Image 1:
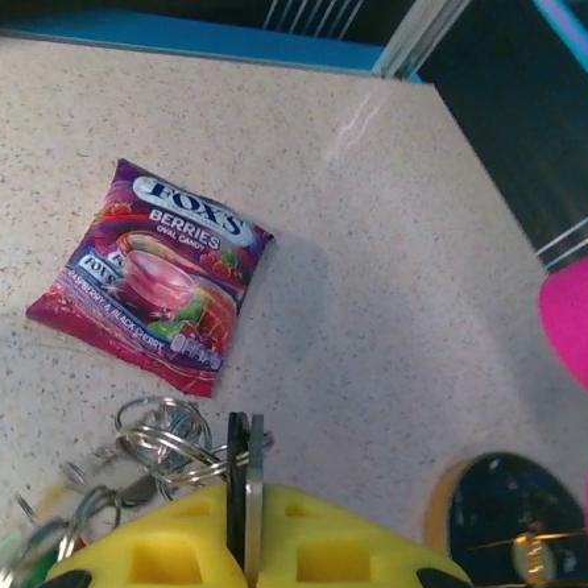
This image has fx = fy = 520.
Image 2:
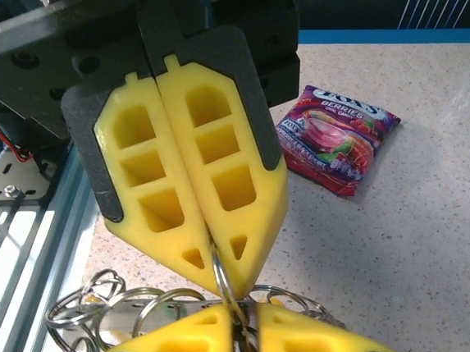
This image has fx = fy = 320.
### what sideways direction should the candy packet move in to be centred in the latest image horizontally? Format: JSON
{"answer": "left"}

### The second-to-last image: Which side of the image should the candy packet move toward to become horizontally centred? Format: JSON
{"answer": "right"}

